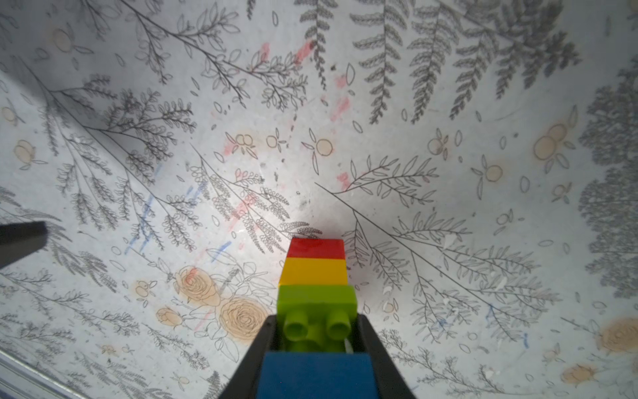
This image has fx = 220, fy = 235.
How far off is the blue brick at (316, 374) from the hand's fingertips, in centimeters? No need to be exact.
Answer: About 3 cm.
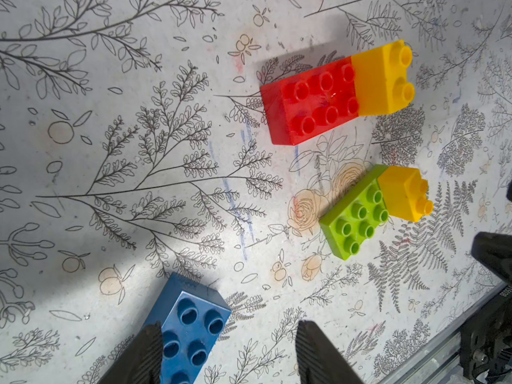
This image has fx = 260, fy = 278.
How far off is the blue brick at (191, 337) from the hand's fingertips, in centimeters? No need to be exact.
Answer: About 4 cm.
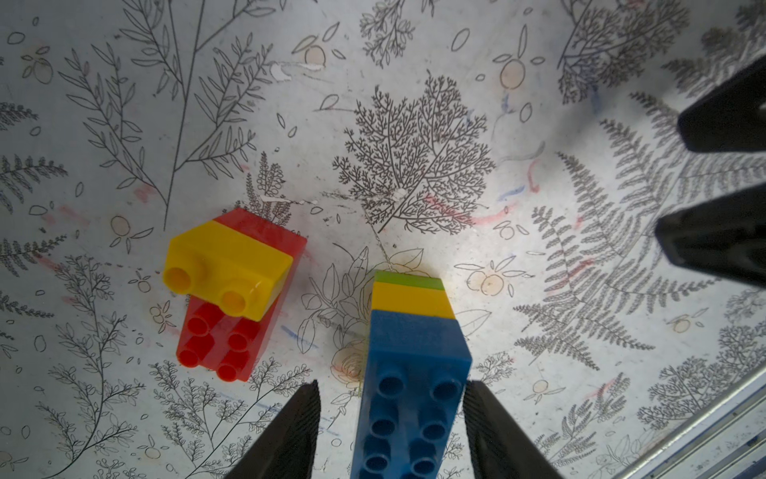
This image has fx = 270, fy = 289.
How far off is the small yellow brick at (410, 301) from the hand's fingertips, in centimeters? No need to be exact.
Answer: About 3 cm.
